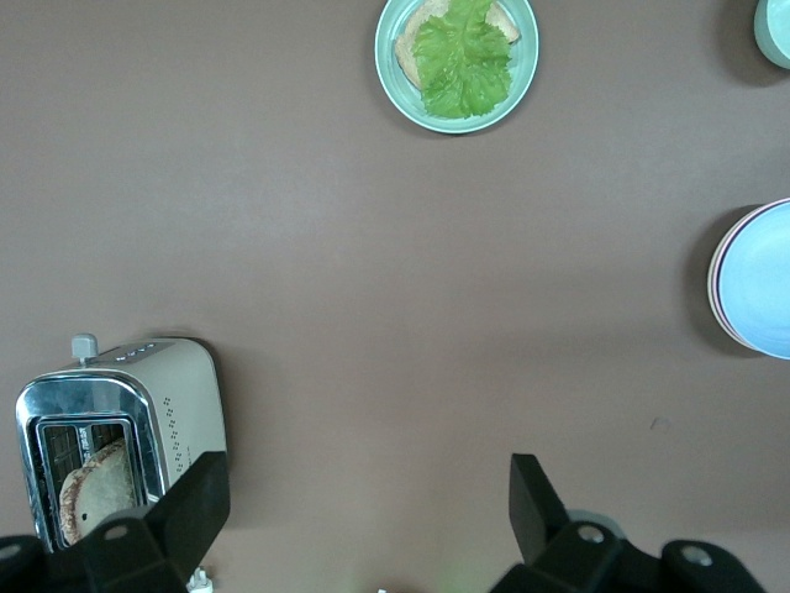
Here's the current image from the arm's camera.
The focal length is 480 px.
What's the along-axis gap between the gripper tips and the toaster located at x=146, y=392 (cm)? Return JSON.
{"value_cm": 33.8}
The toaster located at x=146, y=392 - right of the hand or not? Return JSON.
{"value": false}
